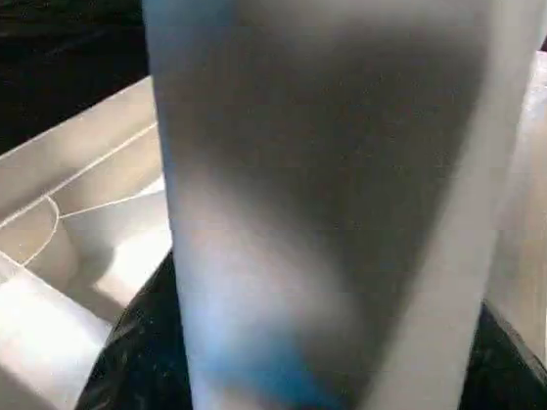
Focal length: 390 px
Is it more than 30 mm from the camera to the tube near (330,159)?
Yes
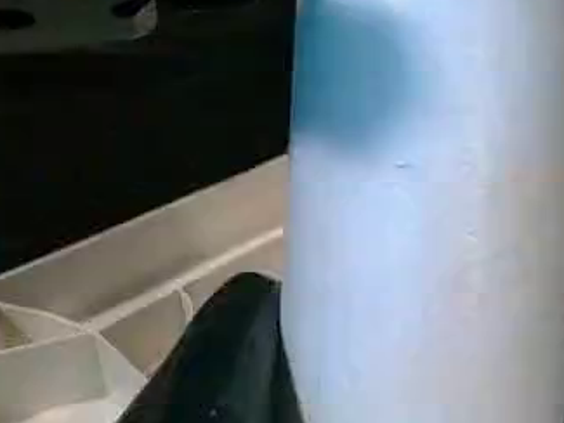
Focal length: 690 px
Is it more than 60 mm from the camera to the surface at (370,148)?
Yes
